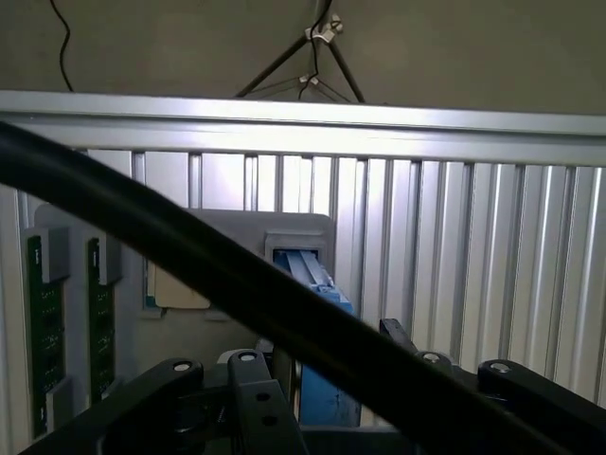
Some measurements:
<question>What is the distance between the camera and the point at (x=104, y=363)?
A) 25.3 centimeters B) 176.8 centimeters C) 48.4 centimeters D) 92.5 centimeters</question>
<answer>A)</answer>
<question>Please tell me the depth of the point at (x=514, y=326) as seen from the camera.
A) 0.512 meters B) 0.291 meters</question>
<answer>B)</answer>
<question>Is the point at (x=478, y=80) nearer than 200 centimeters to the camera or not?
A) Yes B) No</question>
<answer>A)</answer>
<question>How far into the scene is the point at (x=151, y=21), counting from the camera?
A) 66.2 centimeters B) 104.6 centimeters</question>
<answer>B)</answer>
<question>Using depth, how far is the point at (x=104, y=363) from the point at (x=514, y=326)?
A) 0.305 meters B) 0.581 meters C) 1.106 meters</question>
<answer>A)</answer>
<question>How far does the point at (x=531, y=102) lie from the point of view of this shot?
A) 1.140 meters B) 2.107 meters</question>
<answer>A)</answer>
